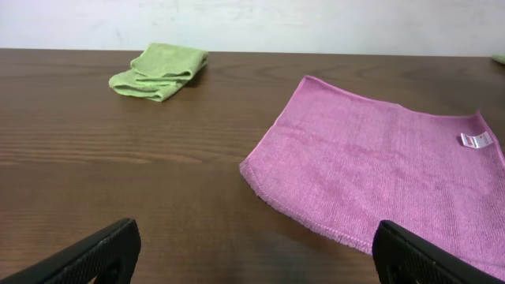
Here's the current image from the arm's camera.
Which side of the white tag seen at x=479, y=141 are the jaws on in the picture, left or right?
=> Left
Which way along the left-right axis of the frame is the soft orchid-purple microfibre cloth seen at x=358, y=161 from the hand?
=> Right
